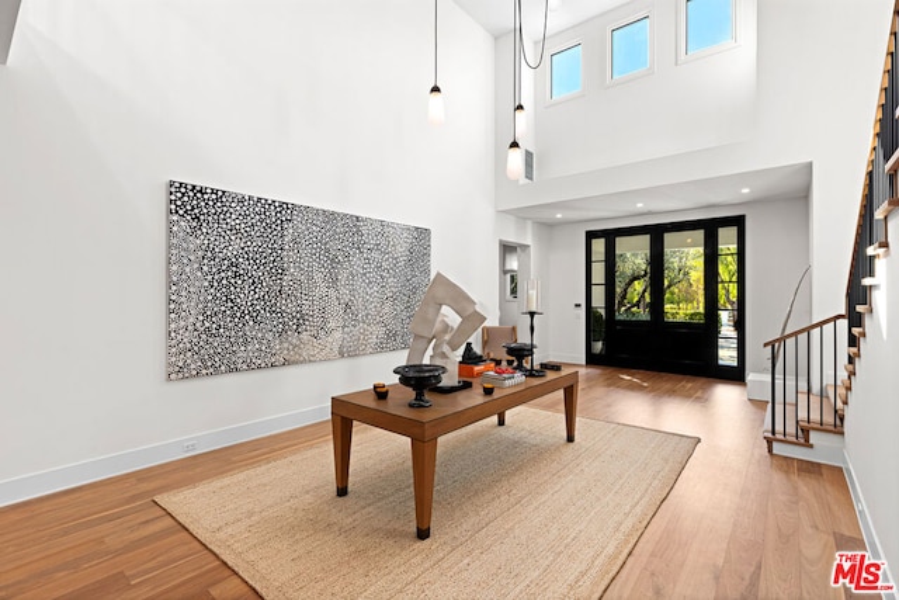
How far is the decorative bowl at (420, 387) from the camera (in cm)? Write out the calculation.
Edge pixels: (393, 371), (446, 371)
True span ≈ 29.3 cm
Span in the image = 446 - 393 = 53 px
Focal length ≈ 420 px
Distance from the camera = focal length · true span / span in the image = 420 · 29.3 / 53 = 232.2 cm
